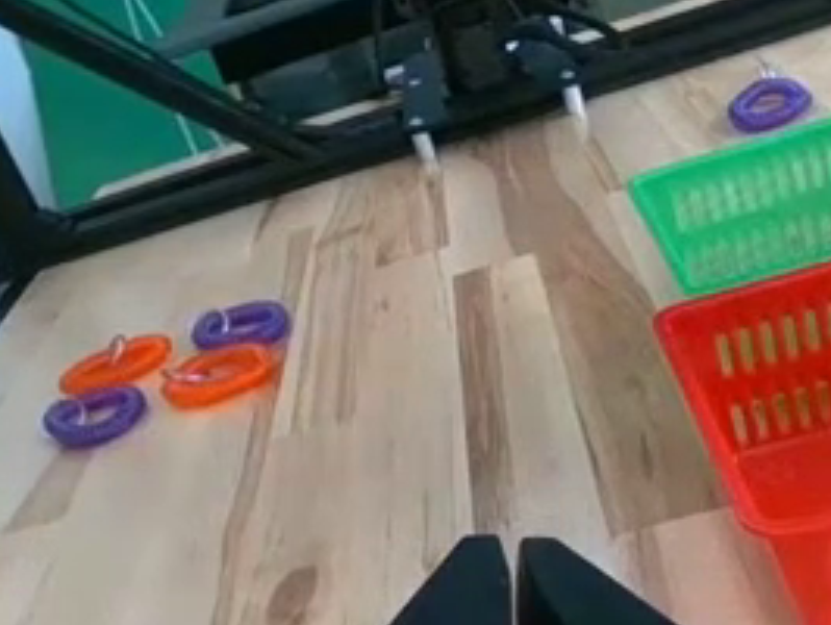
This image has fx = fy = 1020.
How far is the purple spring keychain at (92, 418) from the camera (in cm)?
52.0
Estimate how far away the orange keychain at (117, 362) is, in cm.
55.4
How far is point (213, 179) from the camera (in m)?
0.777
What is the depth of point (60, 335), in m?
0.639
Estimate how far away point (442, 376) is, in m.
0.450
